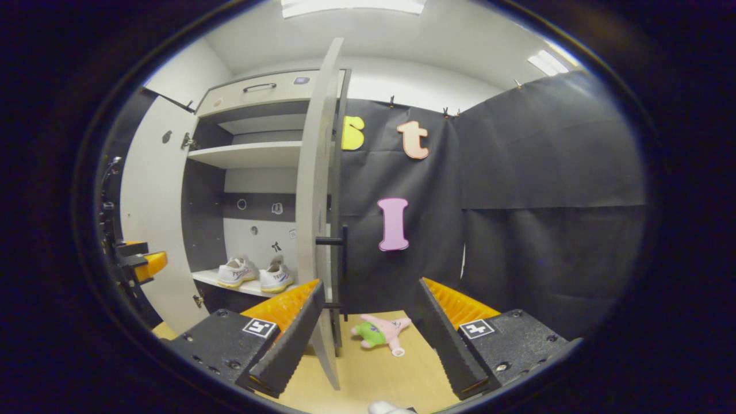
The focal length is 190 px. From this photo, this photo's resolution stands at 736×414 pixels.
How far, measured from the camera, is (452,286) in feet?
3.385

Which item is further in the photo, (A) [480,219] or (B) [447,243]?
(B) [447,243]

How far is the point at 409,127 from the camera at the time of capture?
99.0 cm

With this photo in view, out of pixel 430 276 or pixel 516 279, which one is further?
pixel 430 276

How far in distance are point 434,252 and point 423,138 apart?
772mm

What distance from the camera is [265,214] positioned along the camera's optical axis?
2.166 ft

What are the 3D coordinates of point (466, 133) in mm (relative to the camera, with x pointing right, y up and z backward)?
(590, 539, -919)

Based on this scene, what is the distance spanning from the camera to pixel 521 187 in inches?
24.22

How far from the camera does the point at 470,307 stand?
0.086 meters

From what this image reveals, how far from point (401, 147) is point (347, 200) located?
46.4 cm

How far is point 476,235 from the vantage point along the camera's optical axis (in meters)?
0.912

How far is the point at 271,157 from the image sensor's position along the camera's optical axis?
0.500m

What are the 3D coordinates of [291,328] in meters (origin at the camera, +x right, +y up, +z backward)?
(-0.041, -0.071, -0.073)

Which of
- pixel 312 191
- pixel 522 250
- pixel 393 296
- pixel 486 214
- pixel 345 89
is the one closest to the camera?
pixel 312 191

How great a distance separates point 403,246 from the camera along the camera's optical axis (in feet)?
3.249

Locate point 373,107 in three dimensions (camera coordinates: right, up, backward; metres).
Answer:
(0.027, 0.724, -0.968)

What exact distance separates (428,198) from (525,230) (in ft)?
1.885

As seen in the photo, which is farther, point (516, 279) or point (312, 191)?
point (516, 279)

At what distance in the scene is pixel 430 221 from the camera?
1.006 meters

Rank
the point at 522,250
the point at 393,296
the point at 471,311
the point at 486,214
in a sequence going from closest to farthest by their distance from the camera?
the point at 471,311, the point at 522,250, the point at 486,214, the point at 393,296

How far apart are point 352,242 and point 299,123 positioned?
693 millimetres

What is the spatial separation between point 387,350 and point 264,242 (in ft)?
2.337

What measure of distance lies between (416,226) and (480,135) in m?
0.703
